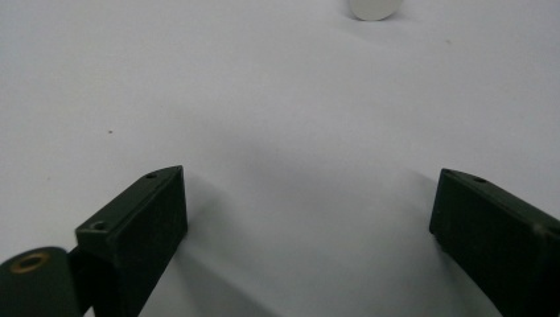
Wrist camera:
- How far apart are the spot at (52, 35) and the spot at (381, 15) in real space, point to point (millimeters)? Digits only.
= 170
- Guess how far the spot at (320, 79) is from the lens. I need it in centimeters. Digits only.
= 13.1
